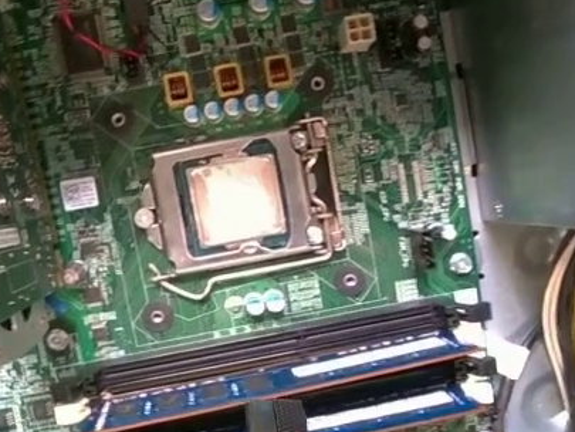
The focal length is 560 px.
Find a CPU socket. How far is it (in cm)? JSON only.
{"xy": [244, 201], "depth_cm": 20.7}
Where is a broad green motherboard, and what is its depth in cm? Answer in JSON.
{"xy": [188, 111], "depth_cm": 20.1}
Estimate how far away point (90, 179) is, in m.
0.21
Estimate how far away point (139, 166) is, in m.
0.21
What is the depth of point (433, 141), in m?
0.21
